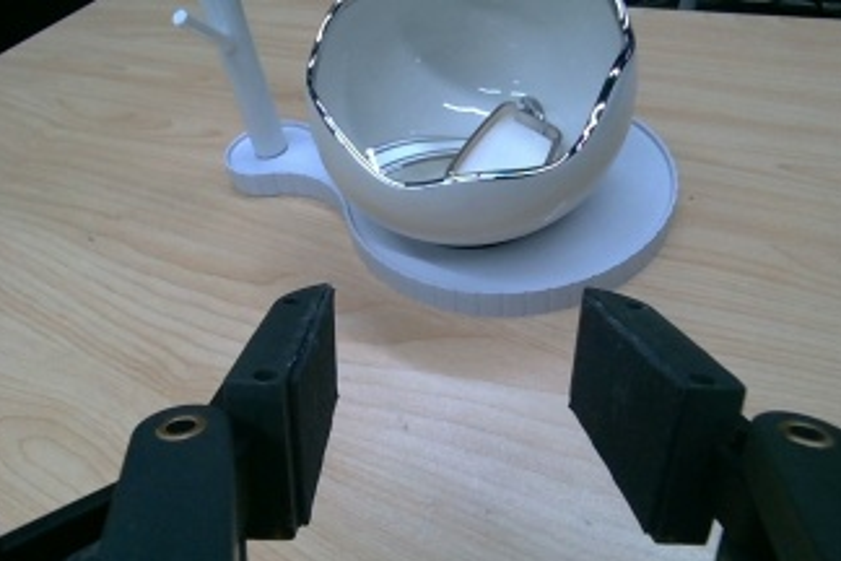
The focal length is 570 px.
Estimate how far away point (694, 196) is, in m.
0.283
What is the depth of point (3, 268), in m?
0.330
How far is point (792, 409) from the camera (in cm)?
20.5
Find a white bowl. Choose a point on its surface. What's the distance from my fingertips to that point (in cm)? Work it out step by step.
Where the fingertips would meet: at (453, 344), depth: about 11.2 cm
White bowl: at (424, 63), depth: about 28.4 cm
Forward = object depth - fingertip depth = 28.4 - 11.2 = 17.2 cm
Right of the fingertips: about -0.1 cm
Down from the fingertips: about -13.1 cm
Distance = sqrt(forward^2 + right^2 + down^2) = sqrt(17.2^2 + (-0.1)^2 + (-13.1)^2) = 21.6 cm
